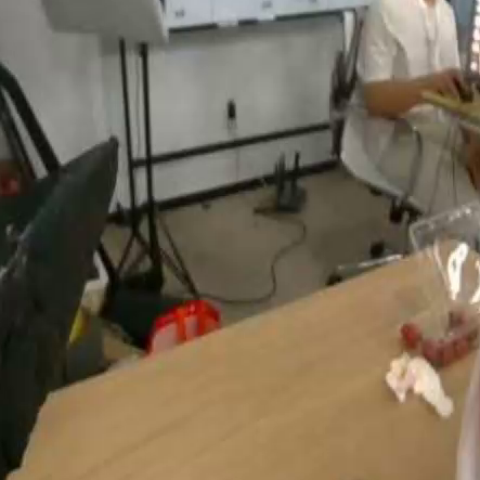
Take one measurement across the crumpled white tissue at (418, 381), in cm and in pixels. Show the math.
Actual size ≈ 7.1 cm
Edges: (388, 370), (445, 392)
Size in the image = √((445 − 388)² + (392 − 370)²) = 61 px
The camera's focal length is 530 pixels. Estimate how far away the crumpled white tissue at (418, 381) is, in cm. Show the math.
Distance from the camera = focal length × actual size / size in the image = 530 × 7.1 / 61 = 61.7 cm
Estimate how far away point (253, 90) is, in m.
3.232
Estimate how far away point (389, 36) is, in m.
2.025
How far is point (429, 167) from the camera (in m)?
1.927
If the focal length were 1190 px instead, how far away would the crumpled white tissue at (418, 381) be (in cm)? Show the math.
Distance from the camera = focal length × actual size / size in the image = 1190 × 7.1 / 61 = 138.5 cm
